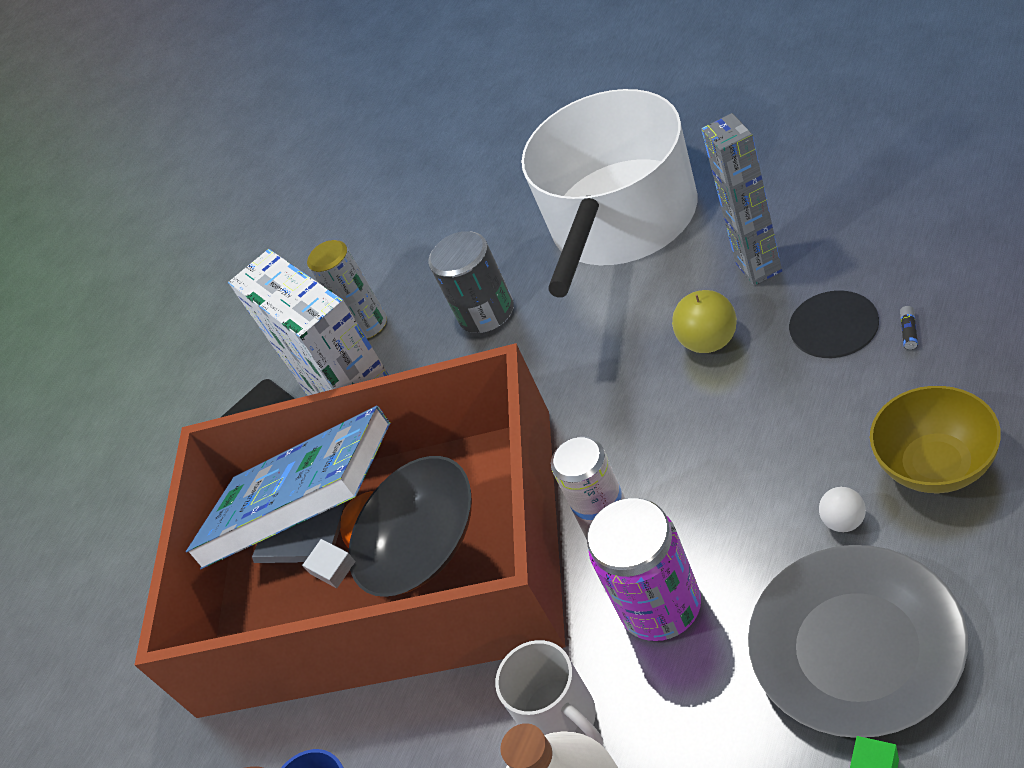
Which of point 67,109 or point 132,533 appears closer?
point 132,533

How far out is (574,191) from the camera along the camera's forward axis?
1583 mm

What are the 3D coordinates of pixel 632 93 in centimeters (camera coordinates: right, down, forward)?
(15.2, -36.6, 149.9)

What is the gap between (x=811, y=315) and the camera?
1316 millimetres

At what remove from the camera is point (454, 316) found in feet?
4.94

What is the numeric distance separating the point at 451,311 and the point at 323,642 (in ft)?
1.71

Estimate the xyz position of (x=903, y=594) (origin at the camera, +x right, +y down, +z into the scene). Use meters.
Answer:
(0.351, 0.189, 1.068)

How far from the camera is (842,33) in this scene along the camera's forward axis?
1.62m

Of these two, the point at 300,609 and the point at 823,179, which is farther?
the point at 823,179

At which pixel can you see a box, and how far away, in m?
(306, 325), 1.259 m

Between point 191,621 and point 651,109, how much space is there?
82.5cm

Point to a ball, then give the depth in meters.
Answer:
[842, 509], 1.108 meters

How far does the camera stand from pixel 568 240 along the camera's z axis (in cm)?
133.1

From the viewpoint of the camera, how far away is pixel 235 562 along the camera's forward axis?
1.35m

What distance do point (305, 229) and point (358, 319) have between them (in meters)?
0.29

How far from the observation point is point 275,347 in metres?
1.42

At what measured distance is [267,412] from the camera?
1.32 m

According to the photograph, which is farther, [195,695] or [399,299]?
[399,299]

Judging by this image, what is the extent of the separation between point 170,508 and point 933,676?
2.554ft
